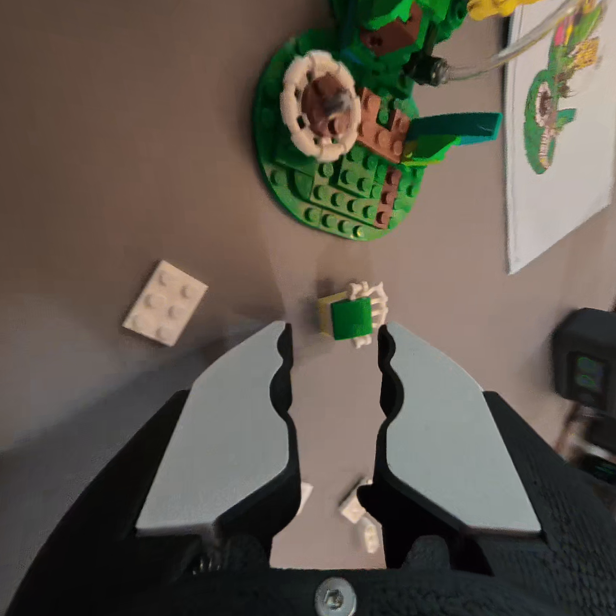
The point at (422, 376) sits 10 cm from the camera.
From the lens, the point at (64, 475) is about 12 cm away.
How much farther the point at (492, 360) is than the point at (1, 411) from the camera: 13 cm.
Of the point at (528, 270) and the point at (352, 311), the shallower in depth is the point at (352, 311).
The picture puts the point at (221, 237) at a depth of 13 cm.
A string stretched from the point at (492, 360) to the point at (221, 237) would measure 20 cm.
